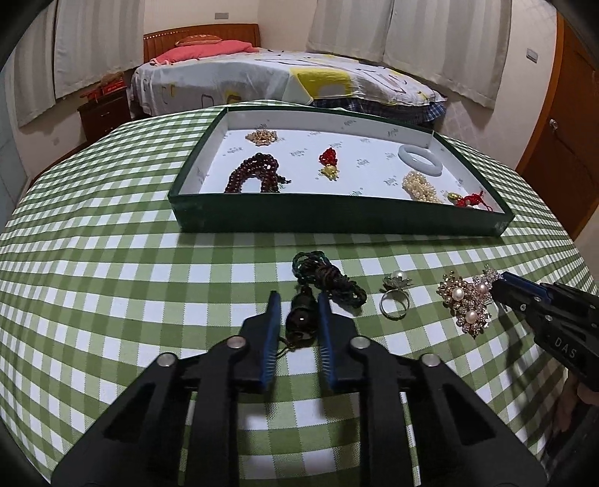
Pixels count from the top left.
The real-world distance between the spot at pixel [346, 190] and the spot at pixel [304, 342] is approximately 14.1 centimeters.
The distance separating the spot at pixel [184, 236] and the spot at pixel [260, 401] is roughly 12.1 centimeters.
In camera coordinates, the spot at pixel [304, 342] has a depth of 11.4 centimeters.
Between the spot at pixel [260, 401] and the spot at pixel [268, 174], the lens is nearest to the spot at pixel [260, 401].
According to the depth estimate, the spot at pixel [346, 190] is 20.5 centimeters from the camera.
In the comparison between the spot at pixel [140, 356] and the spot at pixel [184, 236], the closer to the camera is the spot at pixel [140, 356].
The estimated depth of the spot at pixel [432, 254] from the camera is 16.4 centimeters.
